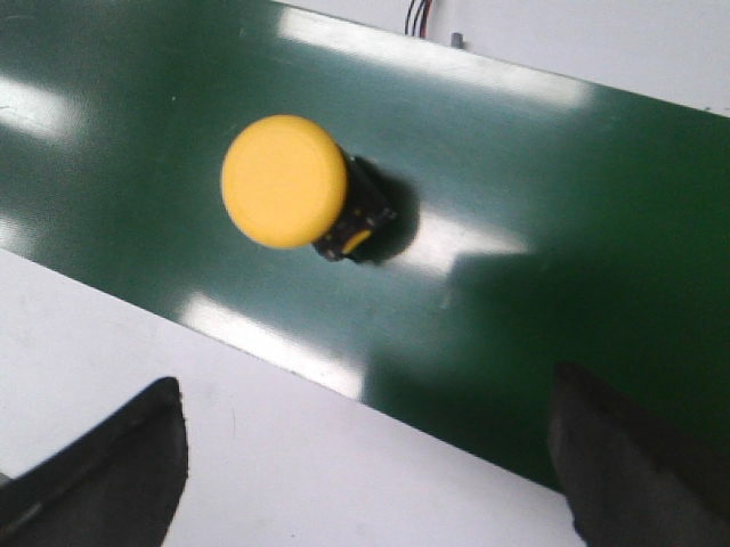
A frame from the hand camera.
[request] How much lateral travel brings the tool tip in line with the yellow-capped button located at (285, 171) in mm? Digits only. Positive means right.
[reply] -25
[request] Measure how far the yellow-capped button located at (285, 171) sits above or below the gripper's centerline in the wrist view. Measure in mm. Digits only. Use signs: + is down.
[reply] -38
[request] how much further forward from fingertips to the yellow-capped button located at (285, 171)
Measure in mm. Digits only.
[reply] 63
